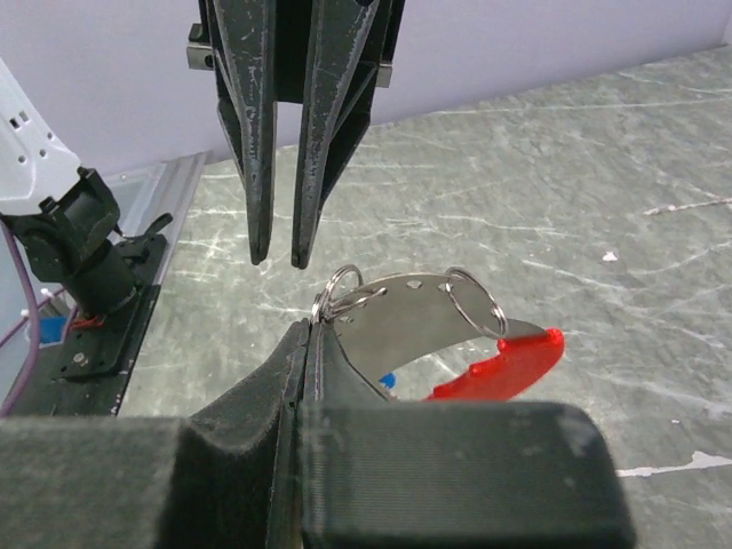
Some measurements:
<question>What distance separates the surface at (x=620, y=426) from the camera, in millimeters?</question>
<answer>328</answer>
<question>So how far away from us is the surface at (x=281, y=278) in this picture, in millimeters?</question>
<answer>495</answer>
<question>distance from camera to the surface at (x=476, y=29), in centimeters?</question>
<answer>63.0</answer>
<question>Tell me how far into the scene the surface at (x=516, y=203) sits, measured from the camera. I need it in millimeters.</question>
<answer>504</answer>
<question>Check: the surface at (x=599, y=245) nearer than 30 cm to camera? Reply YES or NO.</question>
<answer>NO.</answer>
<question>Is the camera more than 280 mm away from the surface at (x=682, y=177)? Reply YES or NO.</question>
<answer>YES.</answer>
